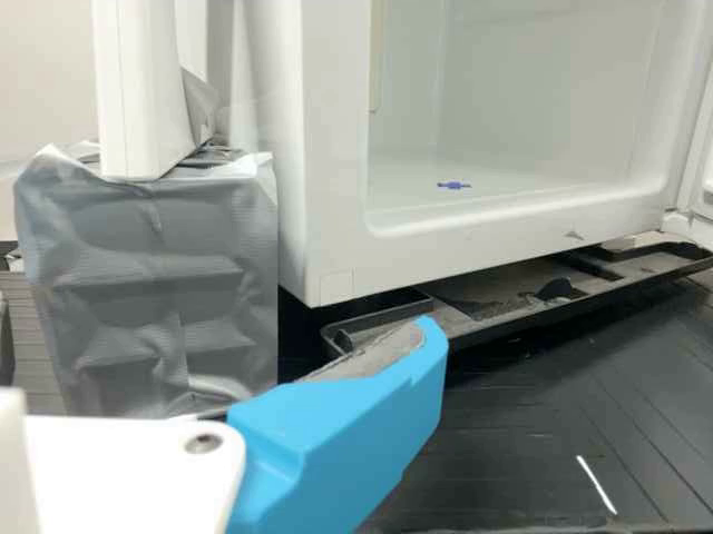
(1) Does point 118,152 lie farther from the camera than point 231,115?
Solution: nope
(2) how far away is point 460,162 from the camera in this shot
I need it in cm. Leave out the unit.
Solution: 47.2
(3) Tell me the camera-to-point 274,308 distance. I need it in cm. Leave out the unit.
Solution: 21.6
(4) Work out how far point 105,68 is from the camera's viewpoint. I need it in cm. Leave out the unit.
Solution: 17.4
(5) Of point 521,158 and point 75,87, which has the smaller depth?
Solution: point 521,158
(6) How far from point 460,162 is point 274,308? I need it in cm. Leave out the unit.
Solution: 31.4
